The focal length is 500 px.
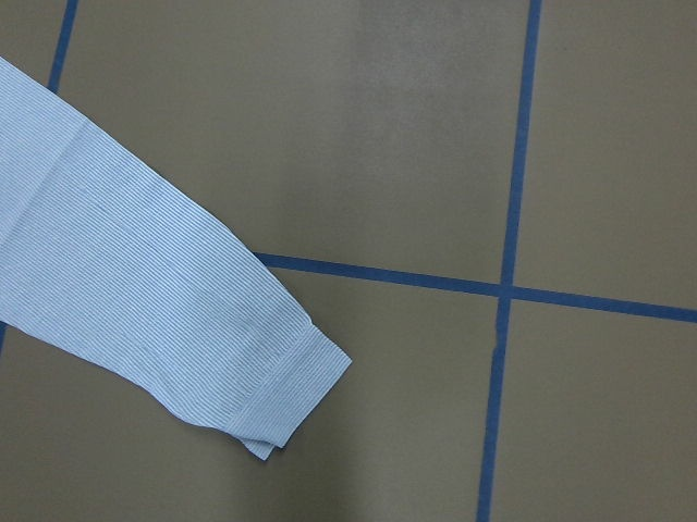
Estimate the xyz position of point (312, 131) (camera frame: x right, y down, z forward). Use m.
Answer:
(-0.032, -0.107, 0.419)

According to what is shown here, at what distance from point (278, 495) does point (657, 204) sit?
376 millimetres

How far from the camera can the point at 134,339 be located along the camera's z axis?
0.40 metres

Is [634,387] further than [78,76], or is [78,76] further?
[78,76]

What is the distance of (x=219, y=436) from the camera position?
0.40m

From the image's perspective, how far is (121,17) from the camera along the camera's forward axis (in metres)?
0.44

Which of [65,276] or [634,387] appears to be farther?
[65,276]

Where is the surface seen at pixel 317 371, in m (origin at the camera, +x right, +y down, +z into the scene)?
(-0.026, 0.088, 0.397)

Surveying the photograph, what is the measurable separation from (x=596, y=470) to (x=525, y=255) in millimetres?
172

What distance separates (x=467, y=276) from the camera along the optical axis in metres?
0.40

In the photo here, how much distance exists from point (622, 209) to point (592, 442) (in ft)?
0.60

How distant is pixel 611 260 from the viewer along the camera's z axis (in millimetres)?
397

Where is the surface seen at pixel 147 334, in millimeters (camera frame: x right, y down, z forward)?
(-163, 61, 406)

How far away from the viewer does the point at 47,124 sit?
0.43m

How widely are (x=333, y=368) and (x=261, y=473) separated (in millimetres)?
99

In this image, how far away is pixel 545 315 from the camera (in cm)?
39.5

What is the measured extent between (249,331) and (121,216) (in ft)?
0.47

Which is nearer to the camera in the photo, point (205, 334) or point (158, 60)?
point (205, 334)

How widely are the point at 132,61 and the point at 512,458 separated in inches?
17.75

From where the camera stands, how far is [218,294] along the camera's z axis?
403 millimetres

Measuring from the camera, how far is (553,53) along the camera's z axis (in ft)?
1.38
